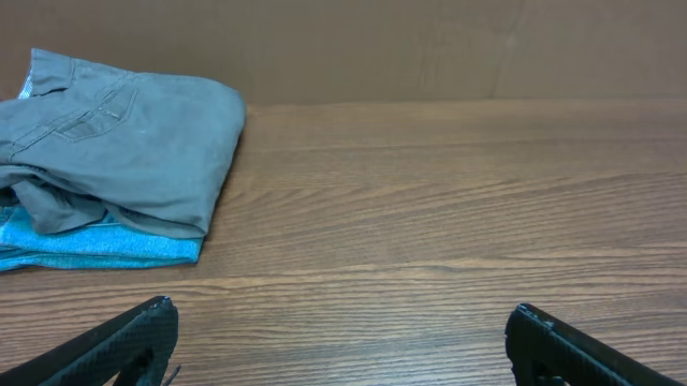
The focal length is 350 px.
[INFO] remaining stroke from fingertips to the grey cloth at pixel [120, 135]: 25.3 centimetres
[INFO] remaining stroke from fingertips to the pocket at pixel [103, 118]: 27.1 centimetres
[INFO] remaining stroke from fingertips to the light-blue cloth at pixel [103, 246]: 16.9 centimetres
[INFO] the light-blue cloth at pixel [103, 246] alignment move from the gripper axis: 20.1 centimetres left, then 9.4 centimetres down
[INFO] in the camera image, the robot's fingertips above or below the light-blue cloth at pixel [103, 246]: below
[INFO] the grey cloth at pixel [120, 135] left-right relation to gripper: left
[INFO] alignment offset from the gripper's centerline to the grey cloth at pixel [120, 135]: 21.5 centimetres left, then 2.4 centimetres down
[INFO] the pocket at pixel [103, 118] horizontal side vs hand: left
